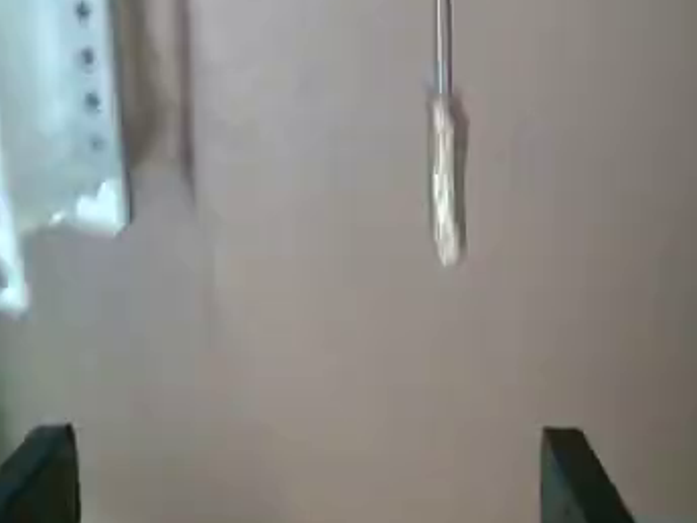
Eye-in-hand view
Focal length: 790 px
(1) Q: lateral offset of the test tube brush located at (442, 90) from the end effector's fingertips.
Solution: right: 4.8 cm
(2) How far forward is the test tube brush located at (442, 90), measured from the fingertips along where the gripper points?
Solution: 23.5 cm
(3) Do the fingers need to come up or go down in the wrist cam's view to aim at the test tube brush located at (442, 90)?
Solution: up
